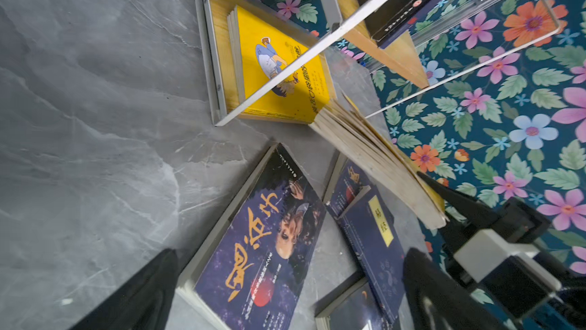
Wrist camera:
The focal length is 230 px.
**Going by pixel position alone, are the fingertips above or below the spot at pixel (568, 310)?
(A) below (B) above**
B

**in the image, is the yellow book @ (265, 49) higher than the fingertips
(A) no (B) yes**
B

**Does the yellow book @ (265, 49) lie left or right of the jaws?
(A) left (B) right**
A

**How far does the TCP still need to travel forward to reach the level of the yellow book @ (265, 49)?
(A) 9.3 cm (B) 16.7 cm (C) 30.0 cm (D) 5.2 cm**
C

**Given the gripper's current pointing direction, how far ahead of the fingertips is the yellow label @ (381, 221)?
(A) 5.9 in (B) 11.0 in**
B

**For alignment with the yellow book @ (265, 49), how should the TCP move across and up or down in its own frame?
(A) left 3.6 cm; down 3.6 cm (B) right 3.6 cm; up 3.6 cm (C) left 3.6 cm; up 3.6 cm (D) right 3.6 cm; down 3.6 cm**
C

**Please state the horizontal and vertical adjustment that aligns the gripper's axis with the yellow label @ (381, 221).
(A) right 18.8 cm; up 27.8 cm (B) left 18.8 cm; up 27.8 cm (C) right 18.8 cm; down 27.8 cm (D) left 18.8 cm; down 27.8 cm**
C

